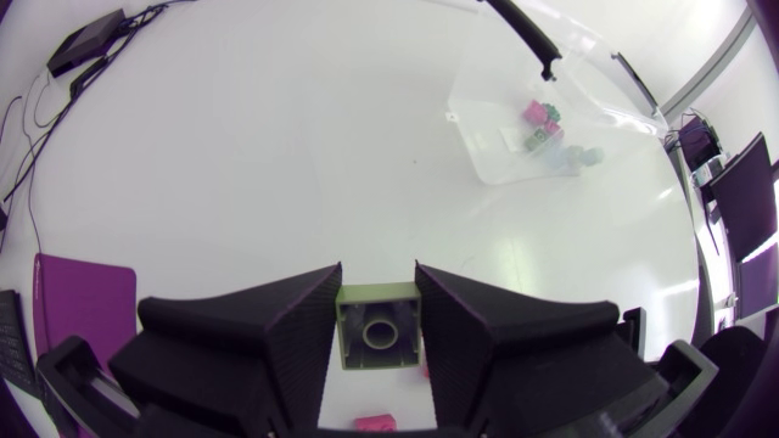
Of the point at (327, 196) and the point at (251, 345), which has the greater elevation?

the point at (251, 345)

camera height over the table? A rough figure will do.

246 millimetres

